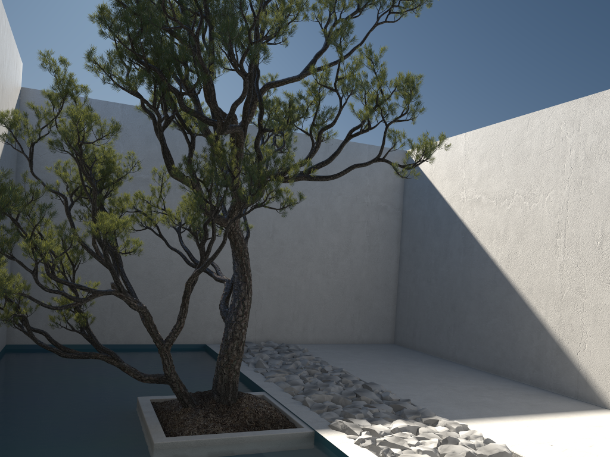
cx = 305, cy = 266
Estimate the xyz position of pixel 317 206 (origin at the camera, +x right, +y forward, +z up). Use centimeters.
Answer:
(16, 698, 79)

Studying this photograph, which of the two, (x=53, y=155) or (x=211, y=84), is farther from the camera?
(x=53, y=155)

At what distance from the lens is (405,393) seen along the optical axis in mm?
4566

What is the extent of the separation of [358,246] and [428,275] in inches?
40.3

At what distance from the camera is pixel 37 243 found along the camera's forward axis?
250 cm

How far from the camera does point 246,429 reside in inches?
132

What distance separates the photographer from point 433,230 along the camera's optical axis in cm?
680

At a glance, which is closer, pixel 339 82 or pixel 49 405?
pixel 339 82

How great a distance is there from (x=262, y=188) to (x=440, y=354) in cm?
446

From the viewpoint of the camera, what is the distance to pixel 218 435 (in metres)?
3.20

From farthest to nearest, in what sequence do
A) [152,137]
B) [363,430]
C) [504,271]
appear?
1. [152,137]
2. [504,271]
3. [363,430]

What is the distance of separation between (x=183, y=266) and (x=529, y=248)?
3870 mm

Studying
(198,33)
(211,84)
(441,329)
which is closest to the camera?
(198,33)

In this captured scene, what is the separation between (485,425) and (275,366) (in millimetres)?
2227

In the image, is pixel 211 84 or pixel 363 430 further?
pixel 363 430

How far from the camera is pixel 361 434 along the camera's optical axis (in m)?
3.36

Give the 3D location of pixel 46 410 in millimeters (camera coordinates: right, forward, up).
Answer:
(-1776, 3616, -987)

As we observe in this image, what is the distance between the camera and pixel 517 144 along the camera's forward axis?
555cm

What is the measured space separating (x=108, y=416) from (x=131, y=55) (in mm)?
2319

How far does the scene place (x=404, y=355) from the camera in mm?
6536

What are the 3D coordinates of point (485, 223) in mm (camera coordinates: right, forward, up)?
(2029, 5933, 487)

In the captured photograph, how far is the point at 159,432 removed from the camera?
10.4 feet

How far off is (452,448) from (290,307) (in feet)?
12.9
